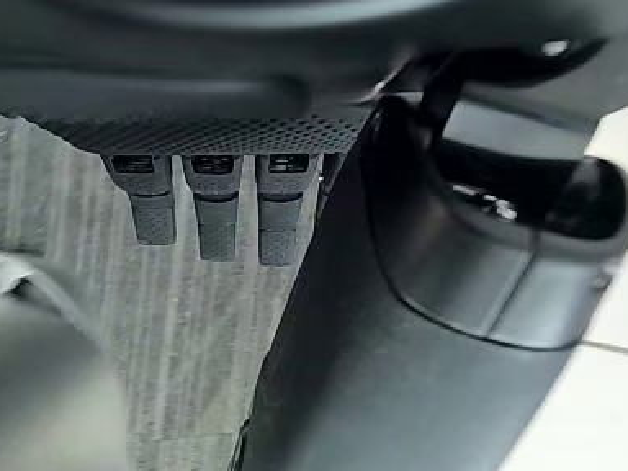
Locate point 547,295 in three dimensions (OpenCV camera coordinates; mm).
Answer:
(24, 6, 56)

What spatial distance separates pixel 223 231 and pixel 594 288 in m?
0.135

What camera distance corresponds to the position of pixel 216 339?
64.5 cm

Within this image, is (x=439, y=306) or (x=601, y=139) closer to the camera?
(x=439, y=306)

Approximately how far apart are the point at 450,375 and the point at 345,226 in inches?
0.85

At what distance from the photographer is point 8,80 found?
5.7 centimetres

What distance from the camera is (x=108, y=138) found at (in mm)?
95

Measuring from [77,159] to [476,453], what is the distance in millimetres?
530

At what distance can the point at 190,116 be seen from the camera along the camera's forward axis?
0.234 feet

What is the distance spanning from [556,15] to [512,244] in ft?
0.077

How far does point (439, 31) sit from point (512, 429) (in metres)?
0.049

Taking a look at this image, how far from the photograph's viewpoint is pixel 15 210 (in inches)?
18.67

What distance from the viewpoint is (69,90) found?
60 mm

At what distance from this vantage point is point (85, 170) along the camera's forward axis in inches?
20.18

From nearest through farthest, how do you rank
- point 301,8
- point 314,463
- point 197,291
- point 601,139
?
point 301,8, point 314,463, point 601,139, point 197,291

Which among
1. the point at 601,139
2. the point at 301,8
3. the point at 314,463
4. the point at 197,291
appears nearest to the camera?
the point at 301,8

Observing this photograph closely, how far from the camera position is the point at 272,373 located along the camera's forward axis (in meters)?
0.076

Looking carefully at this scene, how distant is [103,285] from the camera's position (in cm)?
53.9

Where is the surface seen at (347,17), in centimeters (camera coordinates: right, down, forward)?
(0.3, -2.2, 5.1)

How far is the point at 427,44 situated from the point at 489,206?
0.062 feet

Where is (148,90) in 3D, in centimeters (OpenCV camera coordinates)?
(-2.1, -1.9, 6.2)

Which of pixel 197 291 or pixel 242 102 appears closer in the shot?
pixel 242 102
